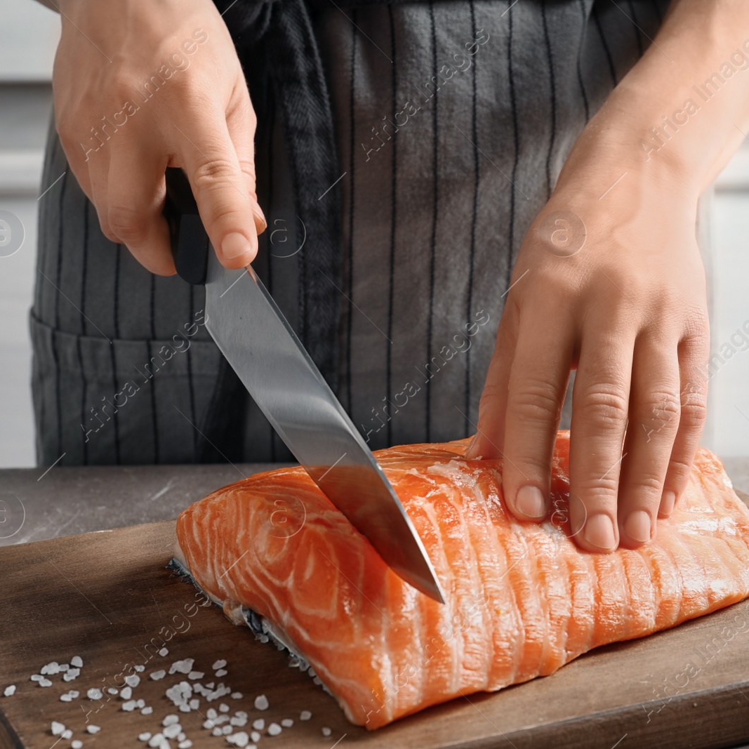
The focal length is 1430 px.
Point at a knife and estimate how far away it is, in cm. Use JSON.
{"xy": [293, 391], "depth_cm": 61.3}
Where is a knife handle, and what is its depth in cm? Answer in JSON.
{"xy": [186, 228], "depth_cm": 63.2}
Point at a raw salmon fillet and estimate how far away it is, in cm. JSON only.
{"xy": [473, 566], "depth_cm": 62.1}
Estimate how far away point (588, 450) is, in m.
0.639
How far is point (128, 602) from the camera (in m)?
0.661
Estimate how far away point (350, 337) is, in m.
0.837
